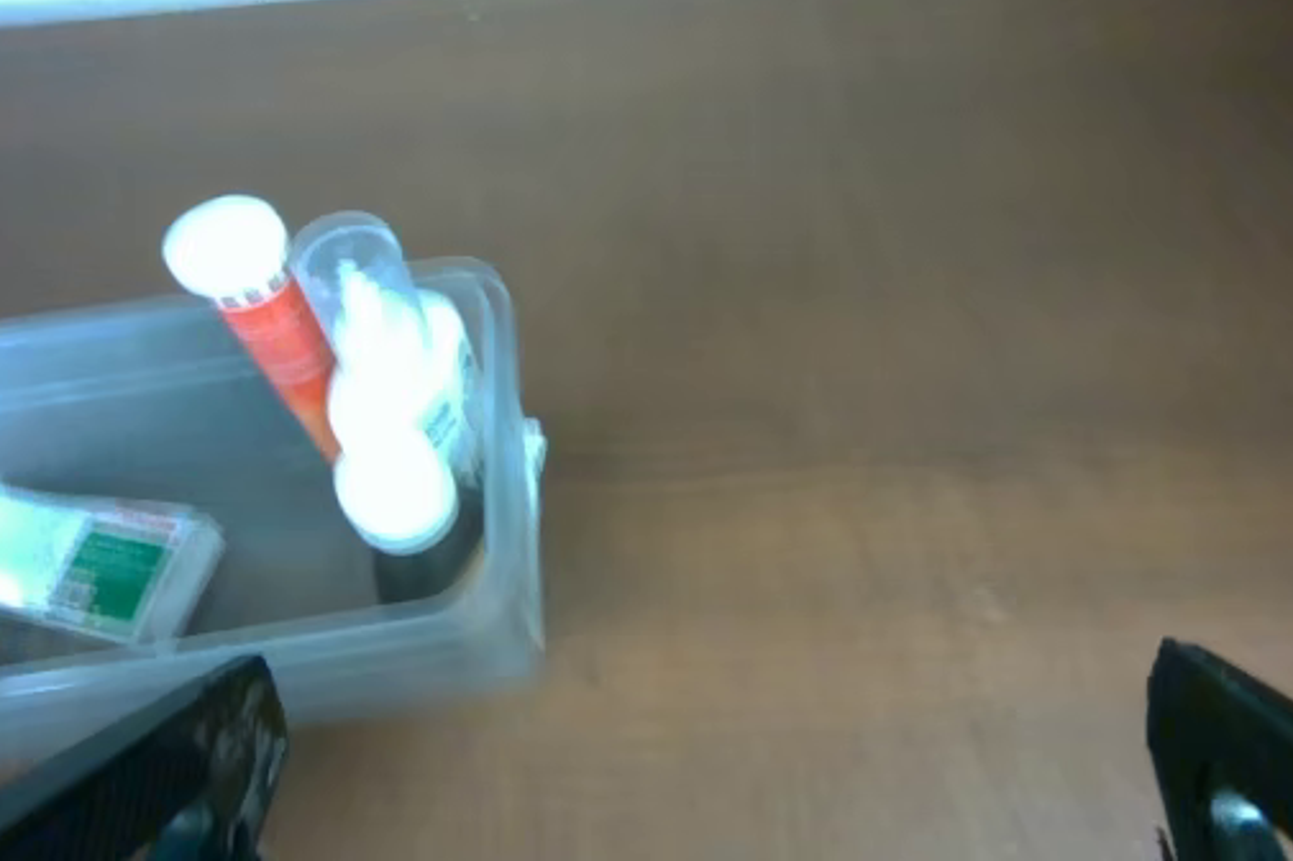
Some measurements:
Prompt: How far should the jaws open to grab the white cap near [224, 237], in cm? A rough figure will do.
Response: 3 centimetres

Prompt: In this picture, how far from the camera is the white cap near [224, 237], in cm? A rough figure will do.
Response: It's 25 centimetres away.

